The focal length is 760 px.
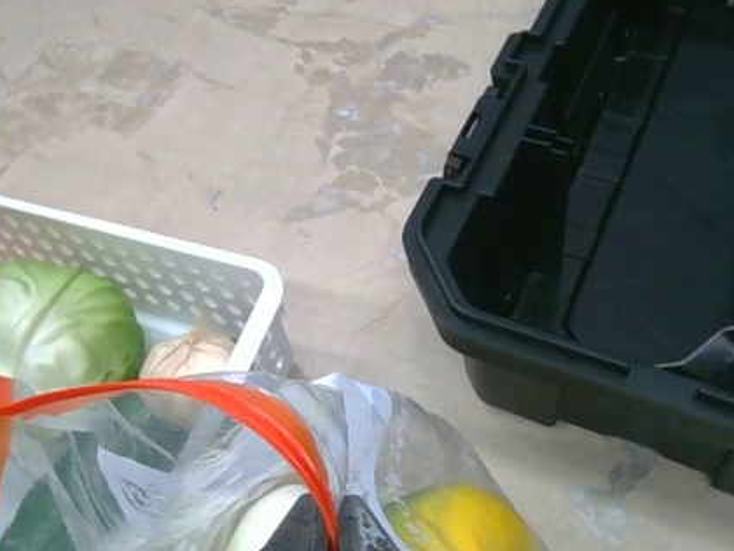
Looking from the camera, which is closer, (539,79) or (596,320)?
(539,79)

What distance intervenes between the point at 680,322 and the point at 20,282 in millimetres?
333

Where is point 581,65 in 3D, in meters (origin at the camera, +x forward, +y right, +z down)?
(0.419, 0.116, -0.114)

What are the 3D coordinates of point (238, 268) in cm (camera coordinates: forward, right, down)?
(36.6, -6.3, -0.3)

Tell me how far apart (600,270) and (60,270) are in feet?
0.939

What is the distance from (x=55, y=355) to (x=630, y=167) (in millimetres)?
338

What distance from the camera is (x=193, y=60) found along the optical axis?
0.581 metres

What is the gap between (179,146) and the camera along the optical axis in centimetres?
53.3

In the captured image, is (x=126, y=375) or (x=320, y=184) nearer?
(x=126, y=375)

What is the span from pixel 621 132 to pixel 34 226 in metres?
0.351

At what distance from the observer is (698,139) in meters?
0.463

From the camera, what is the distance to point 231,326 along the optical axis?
0.420 m

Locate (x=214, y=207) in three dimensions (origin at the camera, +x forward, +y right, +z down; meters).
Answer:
(0.495, -0.100, -0.044)

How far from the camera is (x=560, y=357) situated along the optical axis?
0.946ft

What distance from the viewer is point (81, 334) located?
35.5 centimetres

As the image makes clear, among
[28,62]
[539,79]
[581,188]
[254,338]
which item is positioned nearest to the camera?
[254,338]

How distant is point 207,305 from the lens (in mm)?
410

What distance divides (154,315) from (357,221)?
5.33 inches

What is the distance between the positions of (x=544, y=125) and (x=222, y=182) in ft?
0.733

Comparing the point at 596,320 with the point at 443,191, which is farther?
the point at 596,320

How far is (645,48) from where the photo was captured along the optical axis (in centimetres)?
50.9

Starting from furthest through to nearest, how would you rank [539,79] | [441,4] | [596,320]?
1. [441,4]
2. [596,320]
3. [539,79]

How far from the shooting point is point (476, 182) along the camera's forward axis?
1.115 feet
